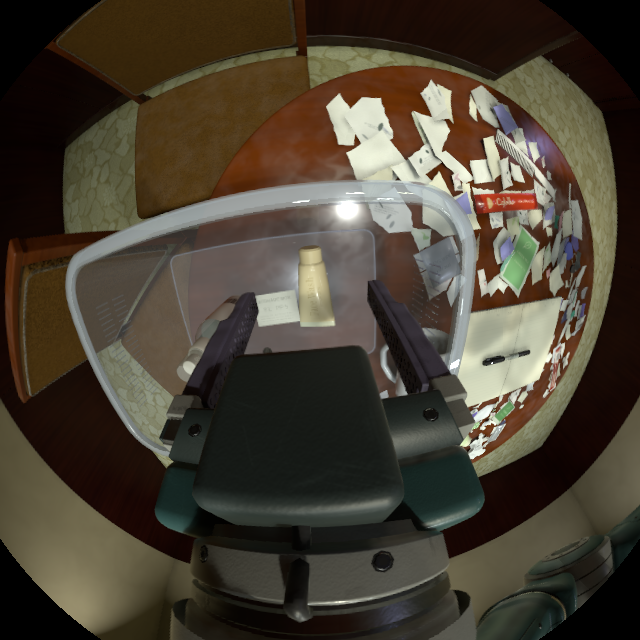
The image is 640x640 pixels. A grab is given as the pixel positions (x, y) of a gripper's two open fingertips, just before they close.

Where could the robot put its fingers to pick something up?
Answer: [[290, 289], [338, 286]]

